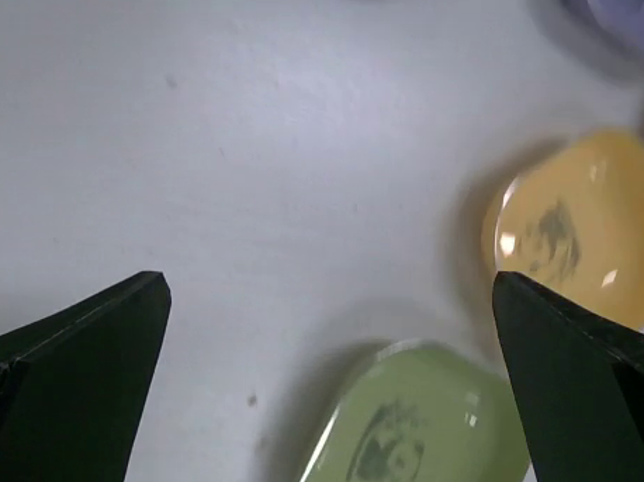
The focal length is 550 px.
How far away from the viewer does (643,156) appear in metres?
0.348

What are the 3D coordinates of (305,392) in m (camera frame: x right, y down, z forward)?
(-0.009, 0.086, 0.318)

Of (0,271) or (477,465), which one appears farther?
(477,465)

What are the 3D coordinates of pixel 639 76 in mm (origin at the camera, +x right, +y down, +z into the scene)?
(232, -120, 384)

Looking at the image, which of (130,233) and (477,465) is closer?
(130,233)

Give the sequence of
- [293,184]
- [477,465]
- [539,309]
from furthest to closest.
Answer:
[477,465] → [293,184] → [539,309]

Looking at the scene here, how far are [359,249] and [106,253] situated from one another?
135 mm

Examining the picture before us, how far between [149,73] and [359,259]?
0.149 m

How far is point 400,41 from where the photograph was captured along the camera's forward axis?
1.027ft

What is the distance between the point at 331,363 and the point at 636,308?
8.78 inches

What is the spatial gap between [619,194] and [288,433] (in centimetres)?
27.0

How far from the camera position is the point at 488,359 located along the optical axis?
362 mm

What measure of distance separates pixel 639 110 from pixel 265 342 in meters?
0.316

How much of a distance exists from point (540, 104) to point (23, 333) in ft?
1.112

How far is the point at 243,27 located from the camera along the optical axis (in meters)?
0.281

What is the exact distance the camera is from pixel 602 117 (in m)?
0.376

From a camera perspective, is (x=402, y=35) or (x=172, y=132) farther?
(x=402, y=35)

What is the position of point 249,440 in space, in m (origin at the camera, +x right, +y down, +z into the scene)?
(-0.040, 0.110, 0.309)

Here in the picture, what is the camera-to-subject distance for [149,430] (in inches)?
11.35

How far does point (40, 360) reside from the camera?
0.092 meters

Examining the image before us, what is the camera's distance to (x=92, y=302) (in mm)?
119

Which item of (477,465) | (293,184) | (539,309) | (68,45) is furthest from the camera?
(477,465)

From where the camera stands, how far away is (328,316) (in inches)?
12.47
